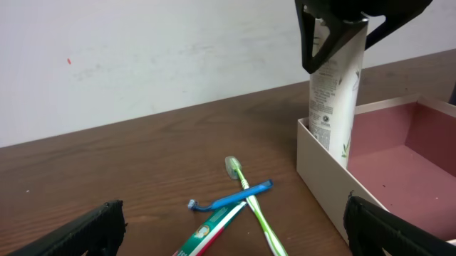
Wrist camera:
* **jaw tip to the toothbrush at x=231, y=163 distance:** 274 millimetres
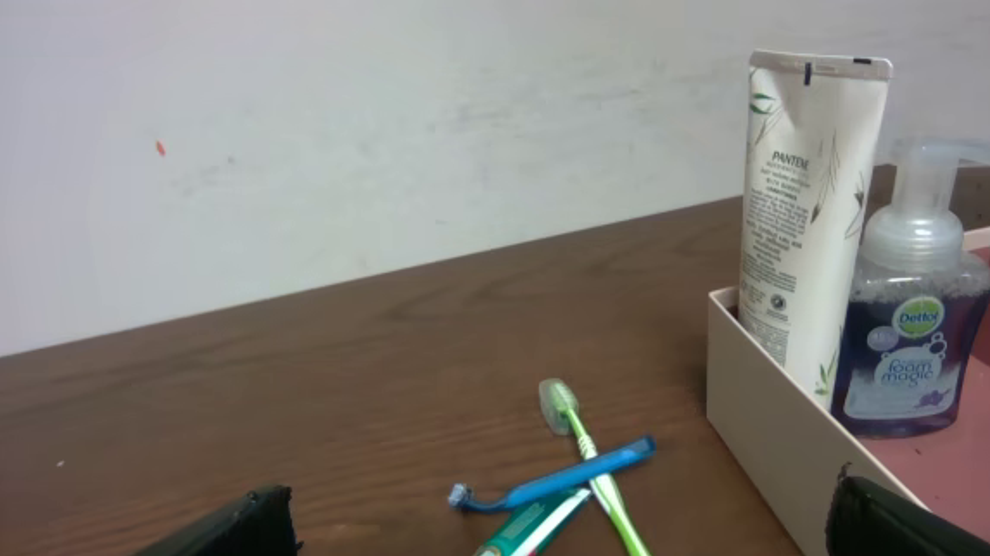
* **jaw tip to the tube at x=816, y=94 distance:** 206 millimetres
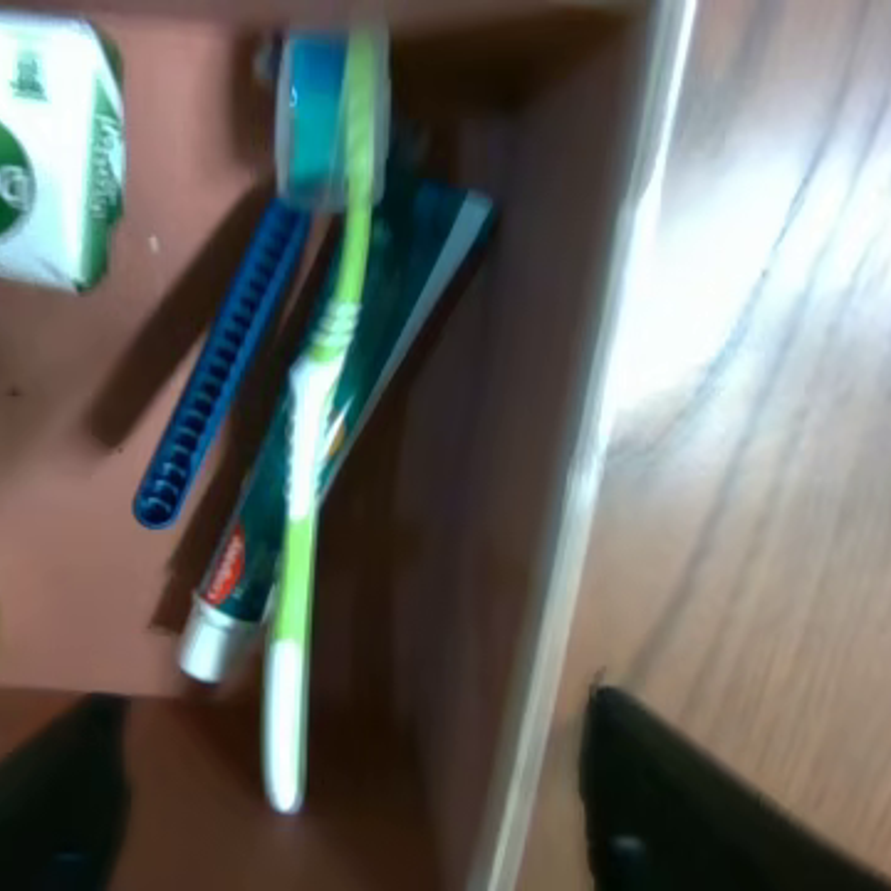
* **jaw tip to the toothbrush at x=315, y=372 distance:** 99 millimetres
